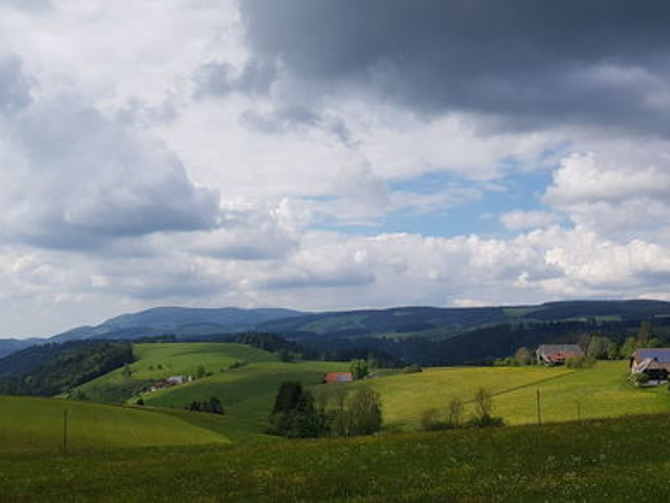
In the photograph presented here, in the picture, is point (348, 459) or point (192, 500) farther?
point (348, 459)

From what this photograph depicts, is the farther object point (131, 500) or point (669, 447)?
point (669, 447)

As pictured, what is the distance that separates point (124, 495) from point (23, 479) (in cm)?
849

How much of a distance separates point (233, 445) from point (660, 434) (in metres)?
28.7

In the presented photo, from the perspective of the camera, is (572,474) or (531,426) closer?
(572,474)

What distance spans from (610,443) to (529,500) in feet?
53.6

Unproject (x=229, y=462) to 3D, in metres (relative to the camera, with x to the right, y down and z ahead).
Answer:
(-5.42, 10.91, 36.89)

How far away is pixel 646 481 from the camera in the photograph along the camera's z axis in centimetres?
2320

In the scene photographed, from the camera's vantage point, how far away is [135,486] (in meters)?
30.2

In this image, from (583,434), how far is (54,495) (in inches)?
1067

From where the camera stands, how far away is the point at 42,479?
3312 cm

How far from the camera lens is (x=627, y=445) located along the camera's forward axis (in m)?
35.0

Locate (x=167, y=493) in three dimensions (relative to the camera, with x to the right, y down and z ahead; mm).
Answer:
(-6559, 9521, 28139)

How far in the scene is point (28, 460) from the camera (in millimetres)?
43544

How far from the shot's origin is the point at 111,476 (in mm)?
33490

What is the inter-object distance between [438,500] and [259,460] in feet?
53.0

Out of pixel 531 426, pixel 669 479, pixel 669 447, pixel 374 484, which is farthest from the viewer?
pixel 531 426

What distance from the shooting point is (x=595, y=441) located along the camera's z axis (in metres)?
36.6

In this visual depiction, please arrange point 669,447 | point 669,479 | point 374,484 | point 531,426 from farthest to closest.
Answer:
point 531,426 → point 669,447 → point 374,484 → point 669,479

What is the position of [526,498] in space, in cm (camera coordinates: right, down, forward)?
(600, 775, 2206)

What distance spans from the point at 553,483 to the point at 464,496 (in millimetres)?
3666

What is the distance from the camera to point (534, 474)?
2805 centimetres

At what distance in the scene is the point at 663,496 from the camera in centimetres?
2089
